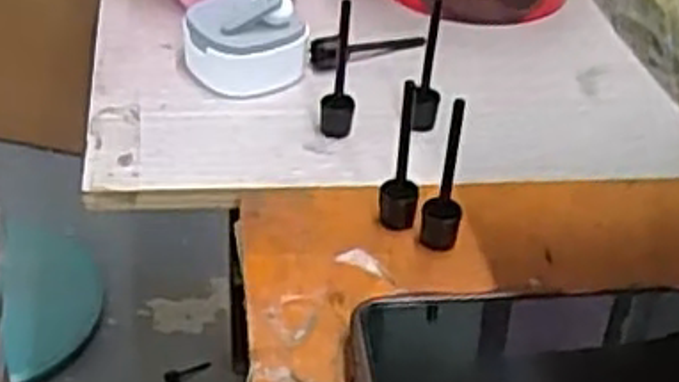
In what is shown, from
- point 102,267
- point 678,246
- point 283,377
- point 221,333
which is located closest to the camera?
point 283,377

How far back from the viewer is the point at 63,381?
129.1cm

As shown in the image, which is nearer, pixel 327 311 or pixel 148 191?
pixel 327 311

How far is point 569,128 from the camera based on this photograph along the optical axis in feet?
1.630

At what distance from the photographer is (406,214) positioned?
1.356 ft

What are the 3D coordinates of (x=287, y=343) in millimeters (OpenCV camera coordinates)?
(-18, 53, 368)

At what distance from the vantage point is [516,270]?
1.310ft

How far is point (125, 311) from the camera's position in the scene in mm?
1405

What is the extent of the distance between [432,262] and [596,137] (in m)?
0.129

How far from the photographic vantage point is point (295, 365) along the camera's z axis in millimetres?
361

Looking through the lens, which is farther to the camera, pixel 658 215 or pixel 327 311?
pixel 658 215

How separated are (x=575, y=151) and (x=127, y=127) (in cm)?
20.2

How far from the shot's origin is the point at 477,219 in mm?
413

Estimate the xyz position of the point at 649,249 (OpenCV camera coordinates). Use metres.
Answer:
(0.117, 0.022, 0.409)

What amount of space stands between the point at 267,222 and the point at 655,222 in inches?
5.99

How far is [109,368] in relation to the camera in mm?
1314

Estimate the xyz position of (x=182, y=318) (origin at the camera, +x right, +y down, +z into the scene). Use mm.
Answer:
(-205, 166, 1374)

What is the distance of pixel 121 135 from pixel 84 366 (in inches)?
36.66

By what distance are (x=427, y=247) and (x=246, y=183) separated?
8.2cm

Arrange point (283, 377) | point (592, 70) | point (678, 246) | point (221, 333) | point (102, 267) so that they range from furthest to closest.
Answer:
1. point (102, 267)
2. point (221, 333)
3. point (592, 70)
4. point (678, 246)
5. point (283, 377)

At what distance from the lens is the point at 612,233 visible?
1.376ft

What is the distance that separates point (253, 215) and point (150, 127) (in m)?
0.081

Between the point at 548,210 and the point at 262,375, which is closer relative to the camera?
the point at 262,375
